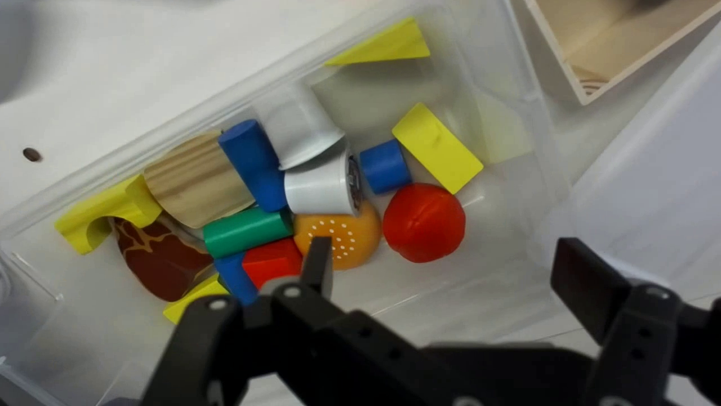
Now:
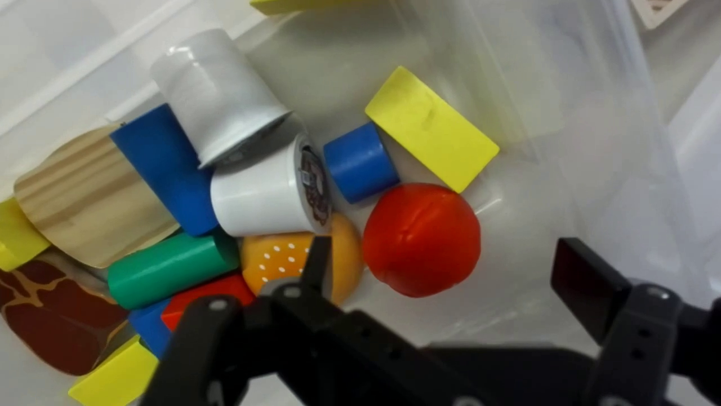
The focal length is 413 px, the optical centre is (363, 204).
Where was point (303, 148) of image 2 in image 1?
[349, 157]
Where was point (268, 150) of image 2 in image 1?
[326, 159]
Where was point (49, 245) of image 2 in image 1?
[162, 210]
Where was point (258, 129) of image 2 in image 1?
[325, 149]
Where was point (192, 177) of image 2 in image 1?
[271, 172]
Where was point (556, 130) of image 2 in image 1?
[526, 152]
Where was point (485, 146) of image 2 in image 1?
[473, 164]
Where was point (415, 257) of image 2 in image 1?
[419, 236]
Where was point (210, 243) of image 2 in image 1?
[277, 216]
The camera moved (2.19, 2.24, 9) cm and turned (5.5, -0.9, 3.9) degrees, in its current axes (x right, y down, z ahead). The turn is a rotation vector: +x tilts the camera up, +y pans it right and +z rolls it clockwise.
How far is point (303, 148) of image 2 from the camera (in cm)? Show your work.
In image 1: (349, 157)
Lens distortion: small
Without the rotation = (349, 157) rotated by (-5.5, 0.9, -3.9) degrees = (354, 198)
Shift in x = 354 - 303 = 51 px
Pixels from centre = 354 - 363 = -9 px
Depth = (focal length * move right - pixels from centre * move ahead) / shift = (413 * 2.19 - (-9) * 9) / 51 = (904.47 - (-81)) / 51 = 985.47 / 51 = 19.3 cm
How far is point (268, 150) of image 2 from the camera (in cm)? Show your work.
In image 1: (326, 159)
Lens distortion: small
Without the rotation = (326, 159) rotated by (-5.5, 0.9, -3.9) degrees = (331, 201)
Shift in x = 331 - 268 = 63 px
Pixels from centre = 331 - 363 = -32 px
Depth = (focal length * move right - pixels from centre * move ahead) / shift = (413 * 2.19 - (-32) * 9) / 63 = (904.47 - (-288)) / 63 = 1192.47 / 63 = 18.9 cm
